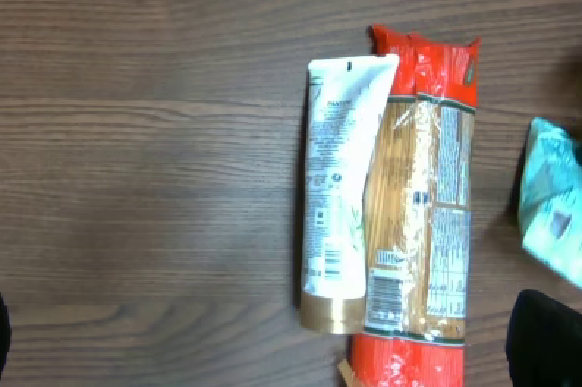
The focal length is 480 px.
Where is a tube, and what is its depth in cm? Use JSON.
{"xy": [351, 81], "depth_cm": 37.3}
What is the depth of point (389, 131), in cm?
37.1
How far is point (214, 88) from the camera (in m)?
0.396
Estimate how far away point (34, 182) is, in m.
0.375
